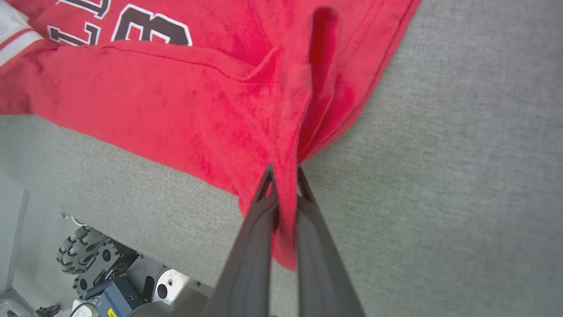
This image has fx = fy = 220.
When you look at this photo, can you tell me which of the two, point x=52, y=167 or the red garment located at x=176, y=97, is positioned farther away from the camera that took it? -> point x=52, y=167
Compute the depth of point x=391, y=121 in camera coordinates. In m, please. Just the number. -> 0.123
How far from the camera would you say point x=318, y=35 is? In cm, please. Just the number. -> 12.4
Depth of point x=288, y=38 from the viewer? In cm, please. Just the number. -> 12.4
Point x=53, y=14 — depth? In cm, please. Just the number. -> 18.7
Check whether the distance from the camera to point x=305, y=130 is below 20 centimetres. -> Yes.
